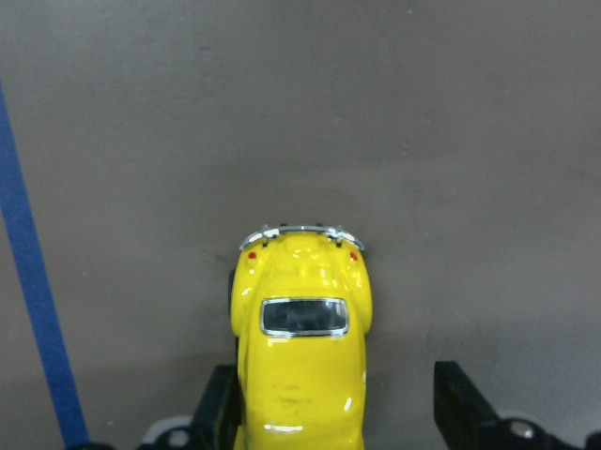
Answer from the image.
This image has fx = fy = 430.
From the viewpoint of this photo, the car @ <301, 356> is twelve centimetres away.
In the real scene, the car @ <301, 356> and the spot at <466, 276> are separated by seven centimetres, point to point.
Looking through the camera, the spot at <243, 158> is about fifteen centimetres away.
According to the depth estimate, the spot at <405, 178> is fifteen centimetres from the camera.
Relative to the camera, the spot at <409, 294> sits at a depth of sixteen centimetres.
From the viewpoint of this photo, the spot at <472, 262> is sixteen centimetres away.
